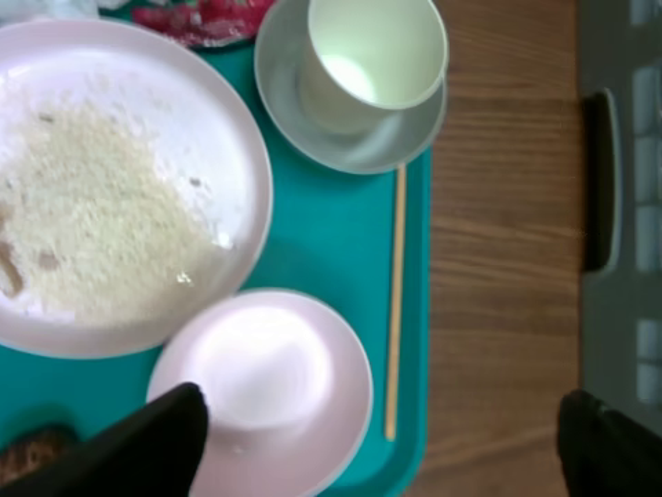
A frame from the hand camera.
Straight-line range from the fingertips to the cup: 198mm.
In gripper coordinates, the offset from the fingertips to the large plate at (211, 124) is 106mm left, 20mm up and 209mm forward.
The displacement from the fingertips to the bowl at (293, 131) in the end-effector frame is 53mm left, 19mm up and 193mm forward.
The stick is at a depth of 318mm.
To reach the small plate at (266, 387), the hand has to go left.
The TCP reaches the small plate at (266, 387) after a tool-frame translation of 72mm left, 124mm down and 138mm forward.
